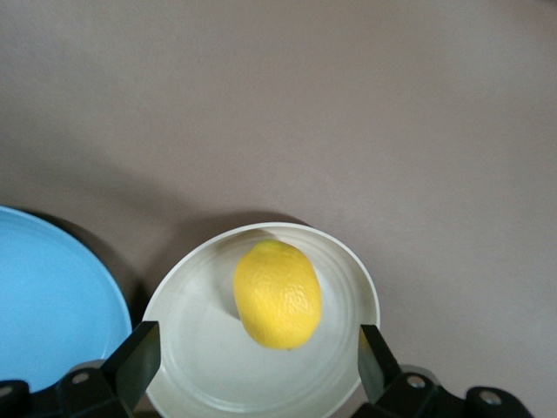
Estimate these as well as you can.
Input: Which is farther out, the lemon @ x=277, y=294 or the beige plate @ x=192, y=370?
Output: The beige plate.
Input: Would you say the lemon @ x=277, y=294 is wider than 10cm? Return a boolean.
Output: False
